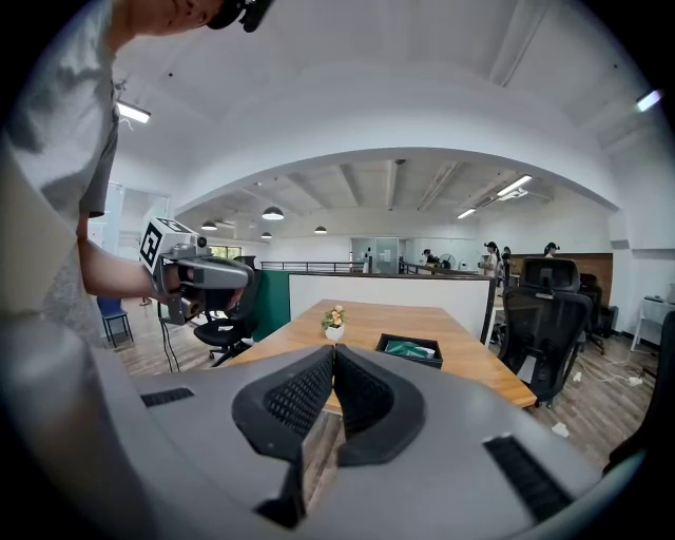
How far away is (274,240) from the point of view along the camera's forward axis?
700.5 cm

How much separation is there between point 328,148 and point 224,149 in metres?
1.766

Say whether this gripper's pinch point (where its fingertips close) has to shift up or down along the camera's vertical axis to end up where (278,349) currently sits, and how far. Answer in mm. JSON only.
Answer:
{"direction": "down", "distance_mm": 290}

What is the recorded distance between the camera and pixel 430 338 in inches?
27.06

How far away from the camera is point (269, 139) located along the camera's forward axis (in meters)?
1.562

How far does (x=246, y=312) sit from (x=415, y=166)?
466.4 centimetres

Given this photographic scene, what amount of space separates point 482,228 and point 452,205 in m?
1.556

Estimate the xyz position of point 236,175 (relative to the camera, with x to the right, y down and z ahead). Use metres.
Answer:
(-1.354, -1.197, 1.721)

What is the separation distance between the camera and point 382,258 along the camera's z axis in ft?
21.884

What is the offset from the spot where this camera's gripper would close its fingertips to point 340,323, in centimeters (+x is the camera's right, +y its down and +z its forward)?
(1.0, 20.0, 57.8)

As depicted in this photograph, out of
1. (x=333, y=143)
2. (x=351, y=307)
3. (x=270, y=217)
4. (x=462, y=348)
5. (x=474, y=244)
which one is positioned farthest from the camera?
(x=474, y=244)

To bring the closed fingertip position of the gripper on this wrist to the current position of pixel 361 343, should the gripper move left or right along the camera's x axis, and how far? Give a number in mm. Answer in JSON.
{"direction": "right", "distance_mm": 104}

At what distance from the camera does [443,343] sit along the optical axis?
2.047 feet

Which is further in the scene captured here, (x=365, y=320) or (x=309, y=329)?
(x=365, y=320)

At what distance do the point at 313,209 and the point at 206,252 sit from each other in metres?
6.474

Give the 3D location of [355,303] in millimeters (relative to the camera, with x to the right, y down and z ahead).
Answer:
(138, 312, 1320)

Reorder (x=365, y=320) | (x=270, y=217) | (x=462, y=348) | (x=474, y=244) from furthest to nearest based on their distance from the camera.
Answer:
1. (x=474, y=244)
2. (x=270, y=217)
3. (x=365, y=320)
4. (x=462, y=348)

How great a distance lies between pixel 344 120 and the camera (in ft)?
4.362

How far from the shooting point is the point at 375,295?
1.312 metres

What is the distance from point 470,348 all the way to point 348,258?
6131 mm

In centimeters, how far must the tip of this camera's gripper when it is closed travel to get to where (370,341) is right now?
67.4

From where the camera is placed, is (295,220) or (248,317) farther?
(295,220)

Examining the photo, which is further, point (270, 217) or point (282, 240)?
point (282, 240)

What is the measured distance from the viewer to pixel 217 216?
4.770m

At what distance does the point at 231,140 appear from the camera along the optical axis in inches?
67.51

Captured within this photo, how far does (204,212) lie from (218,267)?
649.4 cm

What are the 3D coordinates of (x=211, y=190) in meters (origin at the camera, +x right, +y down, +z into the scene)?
(-1.904, -1.130, 1.860)
